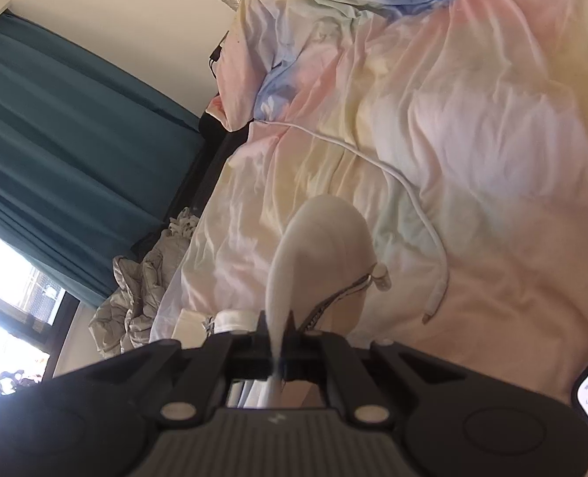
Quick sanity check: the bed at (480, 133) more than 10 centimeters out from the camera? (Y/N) Y
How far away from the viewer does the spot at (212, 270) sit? 62.5 centimeters
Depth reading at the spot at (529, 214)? 18.6 centimeters
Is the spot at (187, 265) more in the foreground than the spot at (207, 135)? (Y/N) Y
